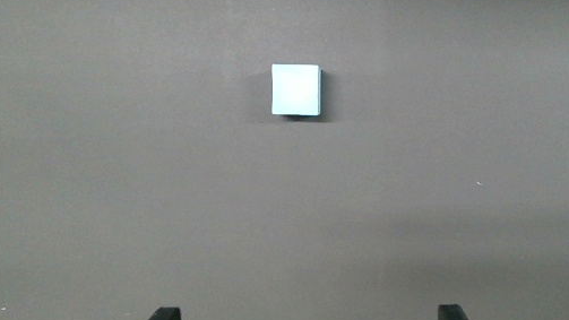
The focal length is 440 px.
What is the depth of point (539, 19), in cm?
58.8
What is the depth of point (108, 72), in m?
0.604
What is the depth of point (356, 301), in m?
0.648
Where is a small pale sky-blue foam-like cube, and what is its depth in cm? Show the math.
Pixel: (296, 81)
Edges: (296, 65), (296, 114)
Size in pixels = 114 - 65 = 49 px
True size ~ 6.1 cm
Depth = focal length * true size / size in pixels = 440 * 6.1 / 49 = 54.8 cm
